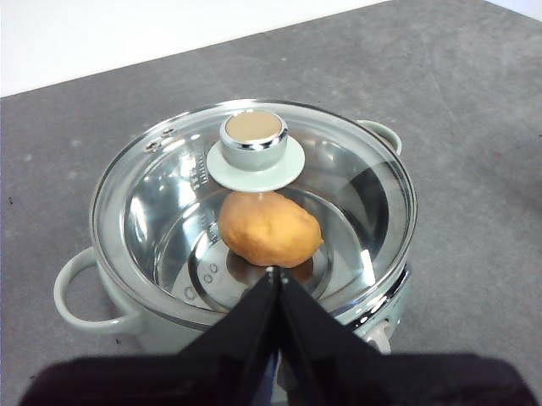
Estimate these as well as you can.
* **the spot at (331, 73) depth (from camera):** 68.8 cm
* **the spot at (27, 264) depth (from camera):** 42.2 cm
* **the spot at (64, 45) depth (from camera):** 65.6 cm
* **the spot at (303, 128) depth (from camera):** 36.4 cm
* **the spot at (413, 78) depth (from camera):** 66.9 cm
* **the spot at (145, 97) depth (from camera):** 64.5 cm
